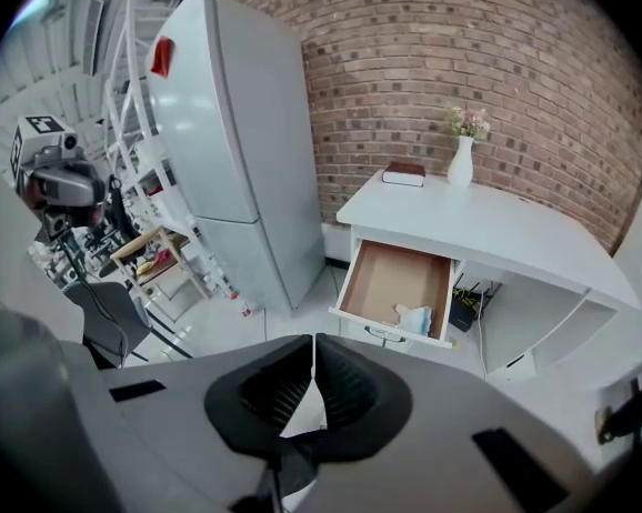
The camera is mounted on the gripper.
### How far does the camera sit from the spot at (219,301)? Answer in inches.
45.5 inches.

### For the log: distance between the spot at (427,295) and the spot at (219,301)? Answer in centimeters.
132.4 centimeters.

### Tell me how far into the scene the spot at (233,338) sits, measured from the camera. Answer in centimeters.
94.0 centimeters.

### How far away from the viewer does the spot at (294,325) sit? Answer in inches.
39.6 inches.

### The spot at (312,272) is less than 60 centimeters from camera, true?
No.

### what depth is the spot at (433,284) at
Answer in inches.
20.1 inches.

